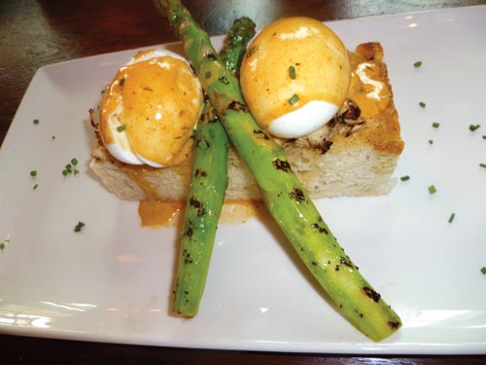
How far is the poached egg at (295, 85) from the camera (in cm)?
17.6
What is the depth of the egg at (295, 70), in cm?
17.6
